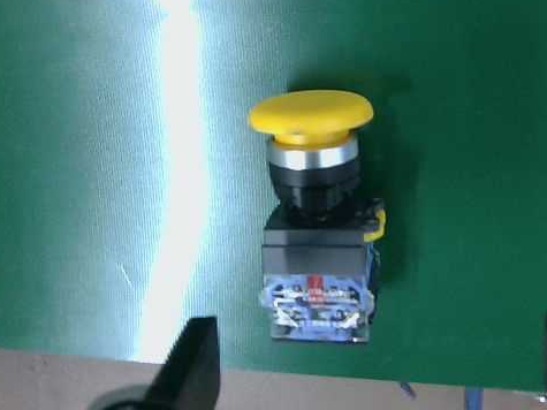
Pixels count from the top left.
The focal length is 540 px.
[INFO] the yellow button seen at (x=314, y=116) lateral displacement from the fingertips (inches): left: 0.7
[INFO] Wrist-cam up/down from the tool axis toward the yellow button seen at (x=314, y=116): up
